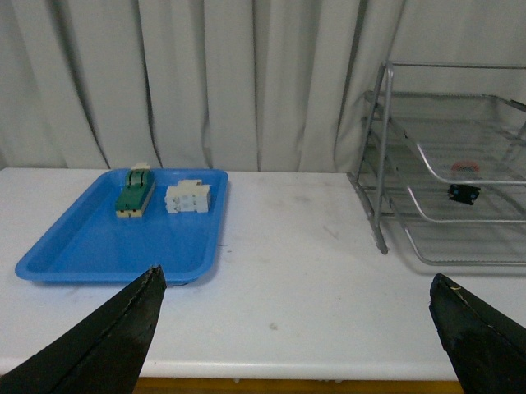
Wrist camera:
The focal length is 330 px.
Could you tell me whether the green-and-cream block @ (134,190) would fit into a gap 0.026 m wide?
no
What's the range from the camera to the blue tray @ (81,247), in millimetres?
The blue tray @ (81,247) sits about 528 mm away.
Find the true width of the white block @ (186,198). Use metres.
Maybe 0.08 m.
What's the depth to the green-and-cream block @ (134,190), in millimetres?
I'd estimate 617 mm.
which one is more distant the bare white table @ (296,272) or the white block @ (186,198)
The white block is further away.
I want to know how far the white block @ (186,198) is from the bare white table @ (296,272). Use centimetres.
approx 25 cm
